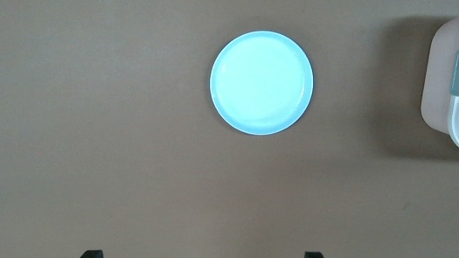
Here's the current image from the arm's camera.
### Depth reading at the plate seen at (261, 75)?
Roughly 61.5 centimetres

### Find the true width of the plate seen at (261, 75).
Roughly 18.6 centimetres

